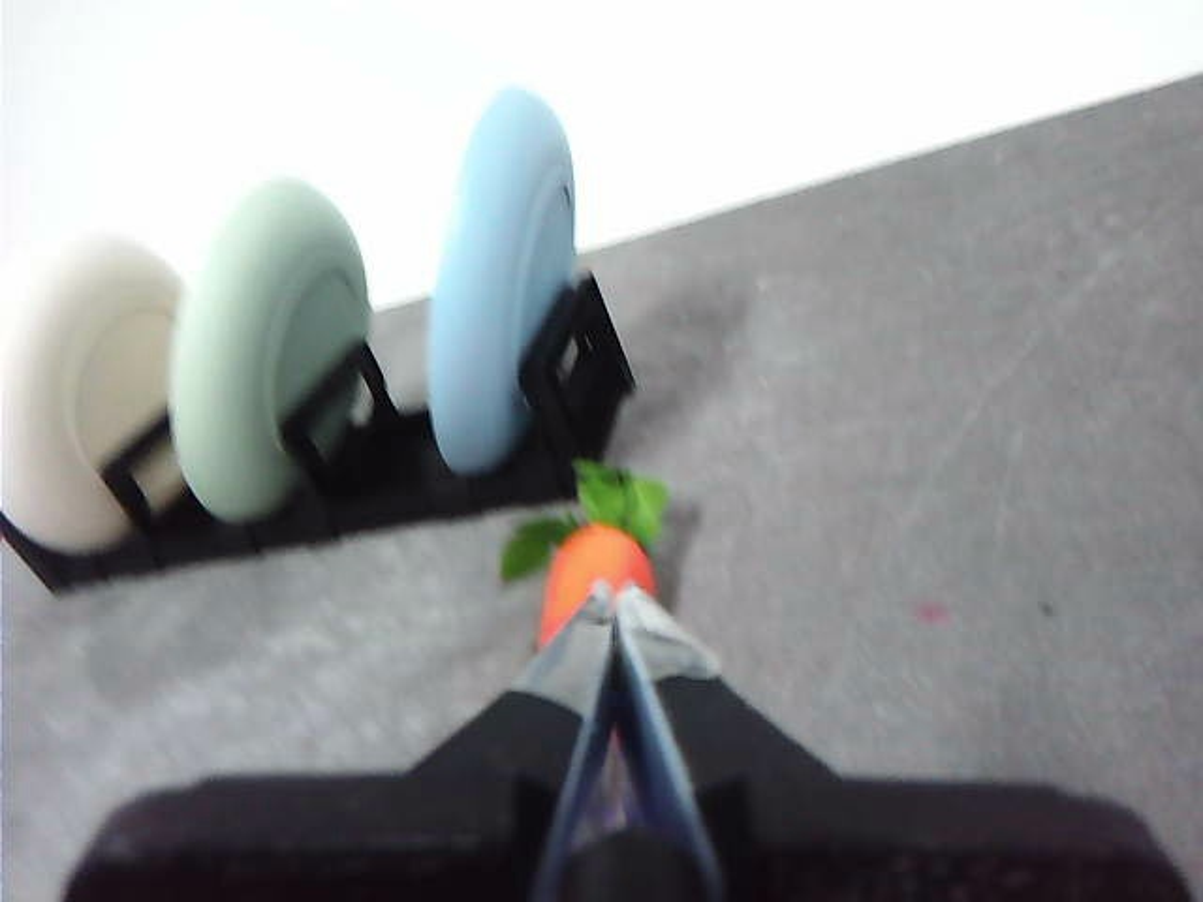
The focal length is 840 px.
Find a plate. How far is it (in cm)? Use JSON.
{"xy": [508, 267], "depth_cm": 38.0}
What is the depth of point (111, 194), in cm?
85.9
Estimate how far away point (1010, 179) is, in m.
0.601
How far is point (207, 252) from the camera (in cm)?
40.3
